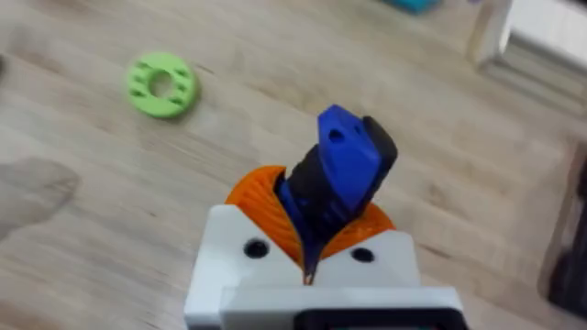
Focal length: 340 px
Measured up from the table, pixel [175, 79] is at 2.2 cm.
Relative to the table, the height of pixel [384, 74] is 0.0 cm.
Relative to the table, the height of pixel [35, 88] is 0.0 cm.
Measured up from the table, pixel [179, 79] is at 2.2 cm.
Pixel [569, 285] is 4.0 cm above the table.
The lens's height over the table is 47.0 cm.
